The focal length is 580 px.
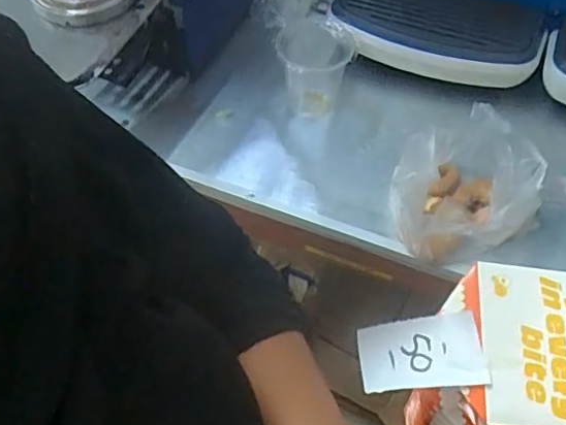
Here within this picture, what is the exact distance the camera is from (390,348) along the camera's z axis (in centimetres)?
38.2

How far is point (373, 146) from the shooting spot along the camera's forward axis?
703 mm

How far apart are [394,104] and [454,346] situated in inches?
15.69

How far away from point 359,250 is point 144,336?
0.424 m

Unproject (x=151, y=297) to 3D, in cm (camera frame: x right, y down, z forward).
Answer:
(-6.0, 3.9, 26.7)

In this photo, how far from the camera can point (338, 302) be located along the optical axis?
3.567ft

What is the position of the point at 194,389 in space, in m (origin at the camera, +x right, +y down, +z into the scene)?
(-0.041, 0.083, 0.273)

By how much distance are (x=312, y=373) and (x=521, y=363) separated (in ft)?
0.445

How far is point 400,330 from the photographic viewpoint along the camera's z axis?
0.386m

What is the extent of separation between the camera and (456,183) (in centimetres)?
64.7

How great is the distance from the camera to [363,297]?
3.465 ft

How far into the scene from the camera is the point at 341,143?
0.710 m

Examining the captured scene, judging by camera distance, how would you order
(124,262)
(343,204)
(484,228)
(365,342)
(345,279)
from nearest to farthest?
1. (124,262)
2. (365,342)
3. (484,228)
4. (343,204)
5. (345,279)

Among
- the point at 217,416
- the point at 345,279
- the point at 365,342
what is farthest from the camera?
the point at 345,279

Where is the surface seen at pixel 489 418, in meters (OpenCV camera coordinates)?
(0.128, 0.128, 0.356)

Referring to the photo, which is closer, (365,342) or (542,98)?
(365,342)

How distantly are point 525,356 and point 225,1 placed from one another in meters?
0.601

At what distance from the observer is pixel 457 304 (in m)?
0.392

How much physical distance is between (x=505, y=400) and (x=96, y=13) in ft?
1.814

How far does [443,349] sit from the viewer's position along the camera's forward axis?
1.239ft

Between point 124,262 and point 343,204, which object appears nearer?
point 124,262

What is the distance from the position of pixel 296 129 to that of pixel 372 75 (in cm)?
11.6
